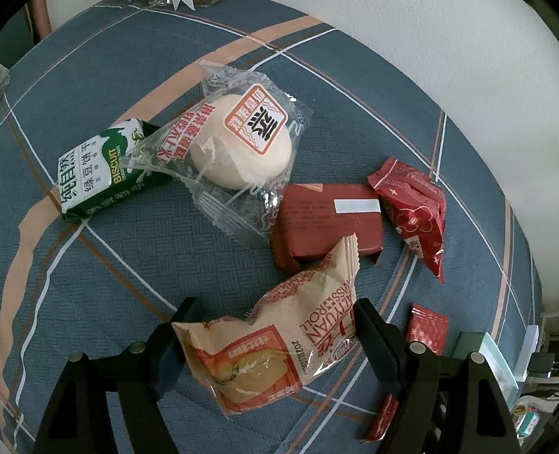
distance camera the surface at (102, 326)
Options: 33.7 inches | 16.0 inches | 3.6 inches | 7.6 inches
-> 3.6 inches
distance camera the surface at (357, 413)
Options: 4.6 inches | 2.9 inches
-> 4.6 inches
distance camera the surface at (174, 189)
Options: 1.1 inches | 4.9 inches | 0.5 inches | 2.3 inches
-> 4.9 inches
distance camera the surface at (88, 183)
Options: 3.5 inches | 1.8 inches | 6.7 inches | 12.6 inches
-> 3.5 inches
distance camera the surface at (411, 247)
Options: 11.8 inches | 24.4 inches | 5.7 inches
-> 5.7 inches
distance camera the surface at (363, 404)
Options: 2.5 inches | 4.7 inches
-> 4.7 inches
